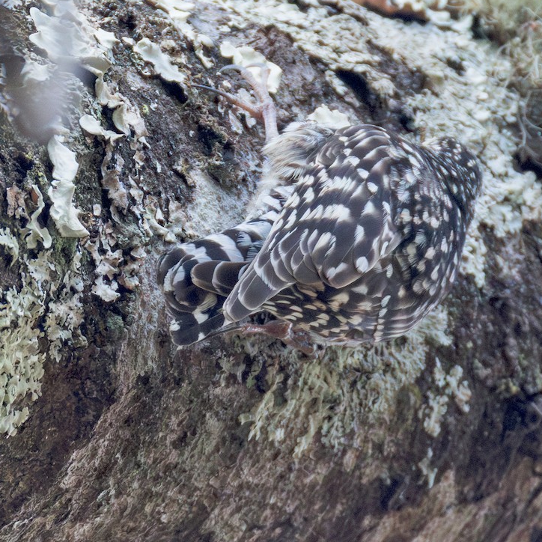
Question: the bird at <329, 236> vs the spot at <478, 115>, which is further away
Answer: the spot at <478, 115>

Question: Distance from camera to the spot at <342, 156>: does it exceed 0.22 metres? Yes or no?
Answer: yes

